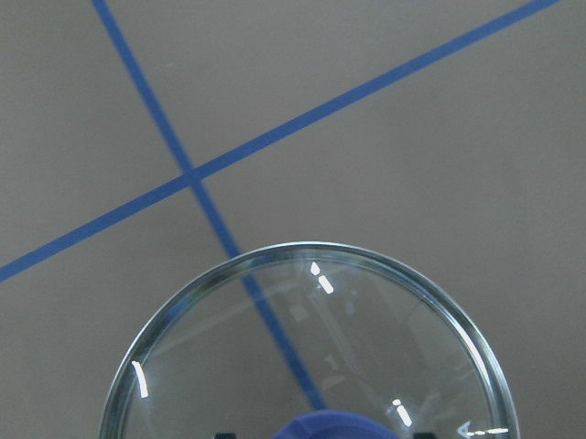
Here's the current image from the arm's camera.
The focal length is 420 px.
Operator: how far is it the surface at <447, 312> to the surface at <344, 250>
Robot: 6.1 cm
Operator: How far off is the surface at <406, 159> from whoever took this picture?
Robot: 32.3 cm
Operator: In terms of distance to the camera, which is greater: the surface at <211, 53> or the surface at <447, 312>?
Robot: the surface at <211, 53>
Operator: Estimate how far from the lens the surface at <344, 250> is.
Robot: 22.9 cm
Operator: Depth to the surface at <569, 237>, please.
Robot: 31.6 cm
